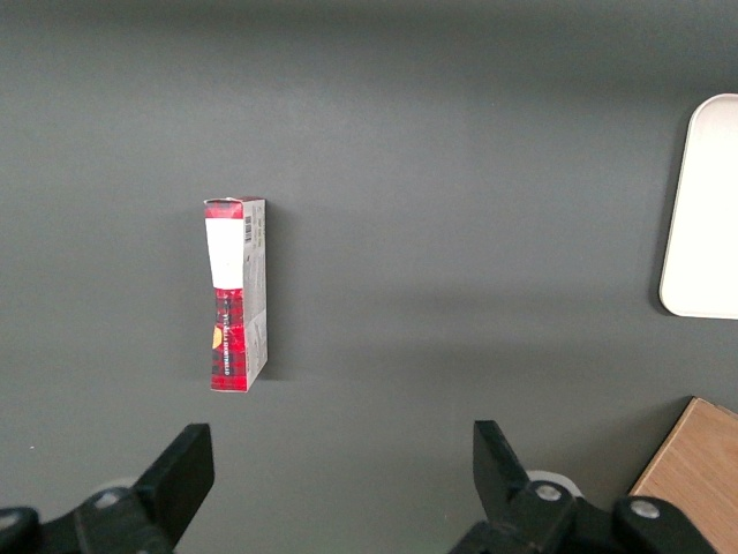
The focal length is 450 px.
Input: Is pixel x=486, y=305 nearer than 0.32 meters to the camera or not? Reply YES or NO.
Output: NO
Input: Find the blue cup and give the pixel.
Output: I can't see the blue cup here.
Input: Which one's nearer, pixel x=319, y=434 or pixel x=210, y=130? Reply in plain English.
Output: Of pixel x=210, y=130 and pixel x=319, y=434, the one nearer the lens is pixel x=210, y=130.
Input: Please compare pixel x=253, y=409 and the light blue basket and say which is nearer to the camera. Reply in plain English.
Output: I don't see a light blue basket.
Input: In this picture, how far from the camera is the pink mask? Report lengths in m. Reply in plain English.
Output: This image doesn't seem to have a pink mask in it.
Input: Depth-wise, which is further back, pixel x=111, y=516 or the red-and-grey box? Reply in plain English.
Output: Out of pixel x=111, y=516 and the red-and-grey box, the one further from the camera is the red-and-grey box.
